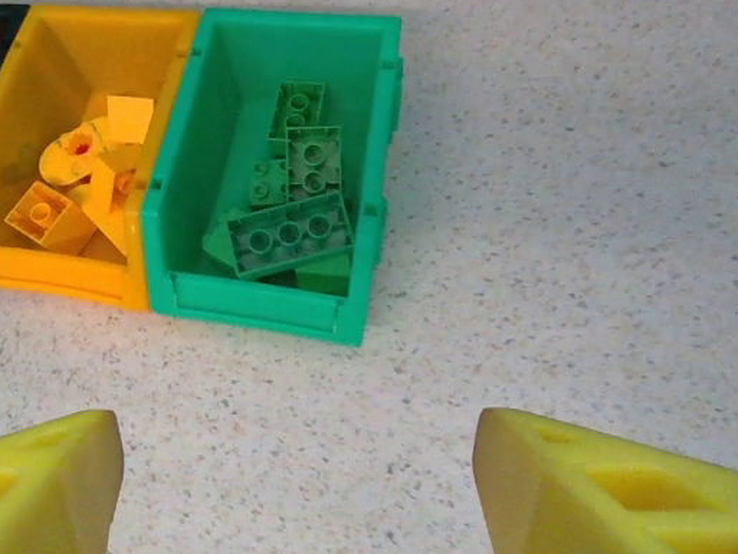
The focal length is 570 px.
comparing the green lego at pixel (281, 238) and the green container at pixel (249, 52), the one that's actually smaller is the green lego.
Horizontal centring requires the green container at pixel (249, 52) to move toward the right.
The green lego at pixel (281, 238) lies, in relation to the adjoining yellow bin at pixel (76, 55), on the right side of it in the image.
In image terms, the vertical direction the green lego at pixel (281, 238) must move to reach the green container at pixel (249, 52) is up.
The answer for where the adjoining yellow bin at pixel (76, 55) is vertically in the image relative to the green lego at pixel (281, 238) is up.
